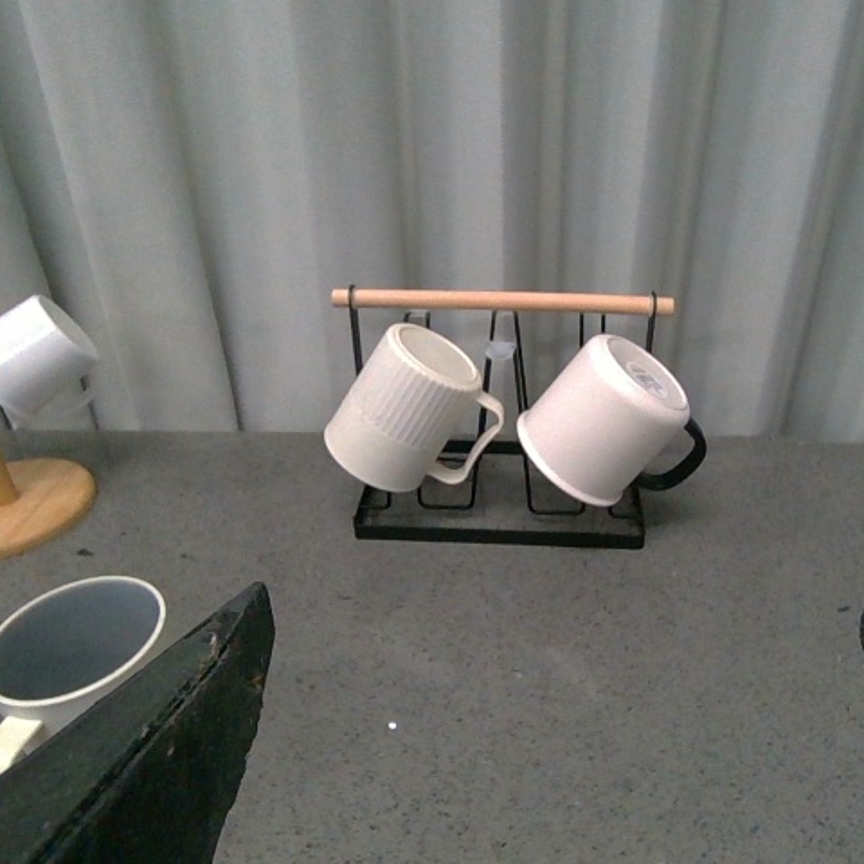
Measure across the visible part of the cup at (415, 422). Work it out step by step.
Actual span ≈ 11.3 cm
Edge pixels: (376, 486), (460, 352)
Span in the image = √((460 − 376)² + (486 − 352)²) = 158 px
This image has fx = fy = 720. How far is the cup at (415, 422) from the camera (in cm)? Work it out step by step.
Depth = focal length × actual span ÷ span in the image = 720 × 11.3 ÷ 158 = 51.5 cm
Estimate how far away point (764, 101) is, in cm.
56.7
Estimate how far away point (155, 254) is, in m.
0.603
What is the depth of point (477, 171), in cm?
58.3
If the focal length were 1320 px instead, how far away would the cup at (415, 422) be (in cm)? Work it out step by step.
Depth = focal length × actual span ÷ span in the image = 1320 × 11.3 ÷ 158 = 94.4 cm
